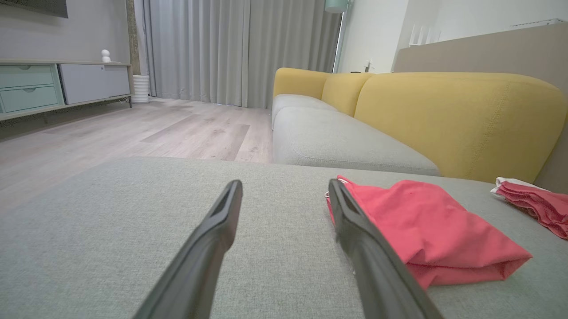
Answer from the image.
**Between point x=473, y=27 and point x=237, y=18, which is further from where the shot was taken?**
Looking at point x=237, y=18 and point x=473, y=27, the one further back is point x=237, y=18.

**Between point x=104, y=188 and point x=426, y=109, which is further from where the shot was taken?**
Looking at point x=426, y=109 and point x=104, y=188, the one further back is point x=426, y=109.

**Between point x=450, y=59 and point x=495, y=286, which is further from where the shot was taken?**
Looking at point x=495, y=286 and point x=450, y=59, the one further back is point x=450, y=59.

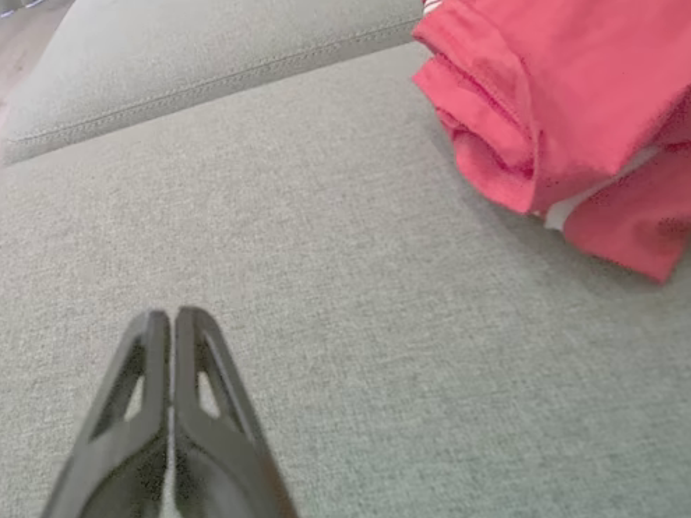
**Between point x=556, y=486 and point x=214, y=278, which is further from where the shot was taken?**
Looking at point x=214, y=278 and point x=556, y=486, the one further back is point x=214, y=278.

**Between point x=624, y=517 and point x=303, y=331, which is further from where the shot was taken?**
Looking at point x=303, y=331 and point x=624, y=517, the one further back is point x=303, y=331.

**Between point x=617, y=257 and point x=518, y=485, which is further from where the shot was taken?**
Looking at point x=518, y=485 and point x=617, y=257, the one further back is point x=617, y=257.

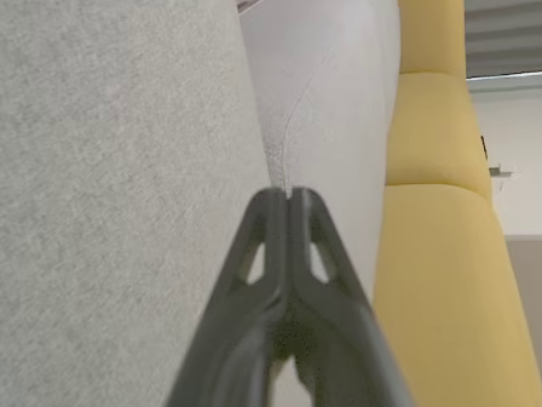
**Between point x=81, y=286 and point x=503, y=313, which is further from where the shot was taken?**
Looking at point x=503, y=313 and point x=81, y=286, the one further back is point x=503, y=313.

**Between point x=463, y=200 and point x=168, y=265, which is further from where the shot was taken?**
Looking at point x=168, y=265 and point x=463, y=200, the one further back is point x=463, y=200.

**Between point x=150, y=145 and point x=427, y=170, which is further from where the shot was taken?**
Looking at point x=427, y=170 and point x=150, y=145, the one further back is point x=427, y=170.

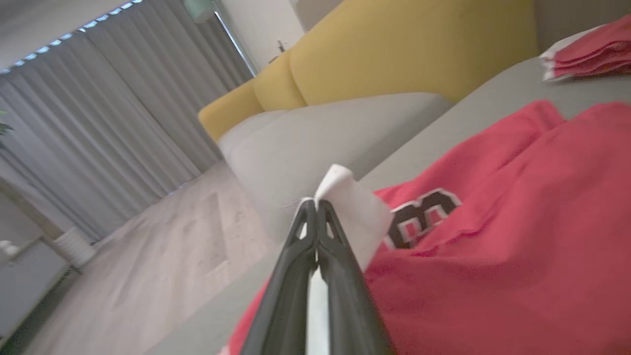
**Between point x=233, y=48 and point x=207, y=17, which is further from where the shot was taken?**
Looking at point x=207, y=17 and point x=233, y=48, the one further back is point x=233, y=48.

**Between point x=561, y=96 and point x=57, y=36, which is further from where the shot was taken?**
Looking at point x=57, y=36 and point x=561, y=96, the one further back is point x=57, y=36.

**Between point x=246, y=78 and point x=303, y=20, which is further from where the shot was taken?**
Looking at point x=303, y=20 and point x=246, y=78, the one further back is point x=246, y=78.

